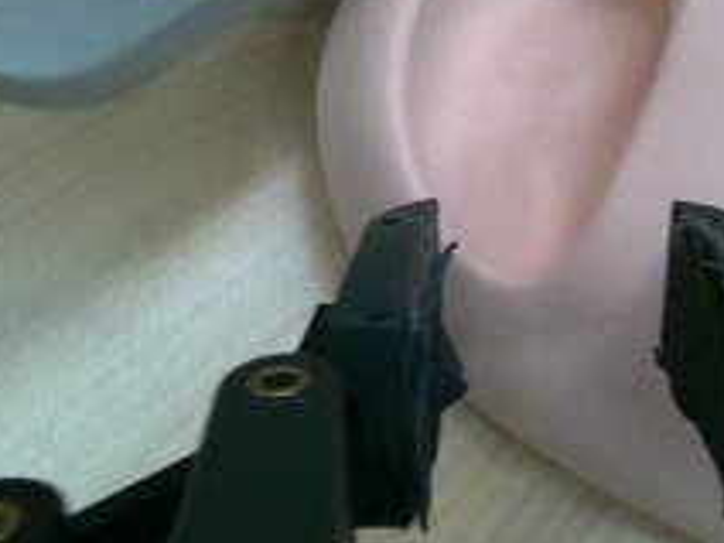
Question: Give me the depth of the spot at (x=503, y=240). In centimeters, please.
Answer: 13.9

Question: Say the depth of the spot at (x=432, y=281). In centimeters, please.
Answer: 8.8

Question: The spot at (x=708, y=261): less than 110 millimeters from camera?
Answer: yes

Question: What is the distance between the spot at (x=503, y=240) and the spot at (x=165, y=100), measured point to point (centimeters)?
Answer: 8.2

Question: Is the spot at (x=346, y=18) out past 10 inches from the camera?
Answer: no

